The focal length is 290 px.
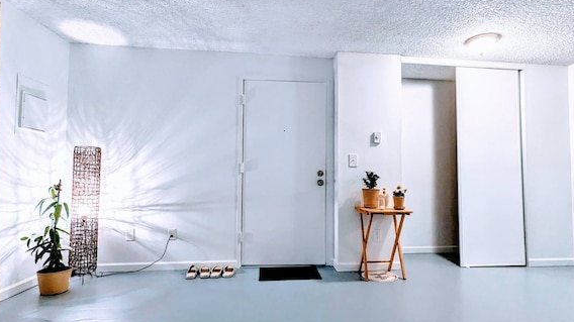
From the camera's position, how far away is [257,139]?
3064 mm

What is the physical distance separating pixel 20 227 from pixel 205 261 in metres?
1.49

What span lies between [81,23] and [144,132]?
1.01 meters

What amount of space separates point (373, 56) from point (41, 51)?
304 centimetres

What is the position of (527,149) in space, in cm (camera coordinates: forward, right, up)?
(308, 262, 12)

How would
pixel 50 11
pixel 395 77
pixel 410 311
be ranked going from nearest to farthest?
pixel 410 311
pixel 50 11
pixel 395 77

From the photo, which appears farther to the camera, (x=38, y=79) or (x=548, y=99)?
(x=548, y=99)

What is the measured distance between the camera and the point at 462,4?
2.11 metres

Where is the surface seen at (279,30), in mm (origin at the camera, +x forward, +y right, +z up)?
(2607, -59, 1141)

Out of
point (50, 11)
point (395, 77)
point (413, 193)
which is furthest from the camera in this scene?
point (413, 193)

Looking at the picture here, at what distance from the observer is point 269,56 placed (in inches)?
123

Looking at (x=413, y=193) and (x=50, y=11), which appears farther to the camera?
(x=413, y=193)

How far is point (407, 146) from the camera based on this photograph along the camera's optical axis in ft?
12.0

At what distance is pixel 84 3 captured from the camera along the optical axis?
2.30 m

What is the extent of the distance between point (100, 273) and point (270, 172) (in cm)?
187

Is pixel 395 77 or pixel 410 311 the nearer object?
pixel 410 311

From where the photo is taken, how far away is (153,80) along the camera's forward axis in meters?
3.01

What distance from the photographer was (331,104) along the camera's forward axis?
3.12 metres

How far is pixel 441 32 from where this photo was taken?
8.36ft

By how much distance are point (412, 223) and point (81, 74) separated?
3.97m

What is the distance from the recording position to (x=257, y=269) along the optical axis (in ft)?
9.62

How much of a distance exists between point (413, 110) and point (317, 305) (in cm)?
270

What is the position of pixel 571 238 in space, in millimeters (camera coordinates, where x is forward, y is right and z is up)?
(3022, 3101, -847)
